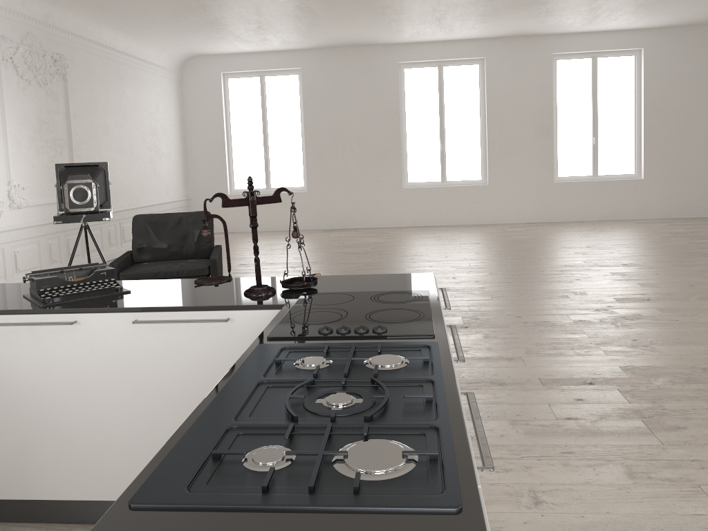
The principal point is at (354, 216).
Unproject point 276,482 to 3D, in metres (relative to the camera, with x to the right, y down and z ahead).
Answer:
(-0.13, 0.44, 1.01)

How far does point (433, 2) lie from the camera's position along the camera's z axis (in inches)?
372

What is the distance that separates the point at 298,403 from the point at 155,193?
10999 millimetres

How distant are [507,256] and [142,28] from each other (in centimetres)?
707

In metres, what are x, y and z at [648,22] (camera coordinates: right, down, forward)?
(5.58, -3.68, 11.60)

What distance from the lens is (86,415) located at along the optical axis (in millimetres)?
2420

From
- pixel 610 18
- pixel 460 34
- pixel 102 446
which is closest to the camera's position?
pixel 102 446

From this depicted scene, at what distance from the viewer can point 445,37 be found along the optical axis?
12.2 metres

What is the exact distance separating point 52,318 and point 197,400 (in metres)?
0.65

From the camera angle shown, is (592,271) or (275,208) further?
(275,208)

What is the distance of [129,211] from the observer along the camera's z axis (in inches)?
415

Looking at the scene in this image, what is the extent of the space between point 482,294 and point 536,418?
3.06 metres

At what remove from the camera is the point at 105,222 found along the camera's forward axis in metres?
9.72

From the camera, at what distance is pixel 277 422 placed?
4.04 feet

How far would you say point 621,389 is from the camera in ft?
11.9

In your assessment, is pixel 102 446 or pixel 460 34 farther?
pixel 460 34

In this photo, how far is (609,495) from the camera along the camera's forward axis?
2.51 meters

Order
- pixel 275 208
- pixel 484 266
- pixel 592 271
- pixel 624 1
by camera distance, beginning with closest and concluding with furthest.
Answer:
1. pixel 592 271
2. pixel 484 266
3. pixel 624 1
4. pixel 275 208

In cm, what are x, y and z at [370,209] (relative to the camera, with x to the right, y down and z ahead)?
(36, -16, 1307)

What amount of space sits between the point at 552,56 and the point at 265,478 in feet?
41.8

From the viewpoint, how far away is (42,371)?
2.42 metres

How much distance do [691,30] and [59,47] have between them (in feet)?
37.7

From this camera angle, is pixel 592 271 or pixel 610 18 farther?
pixel 610 18
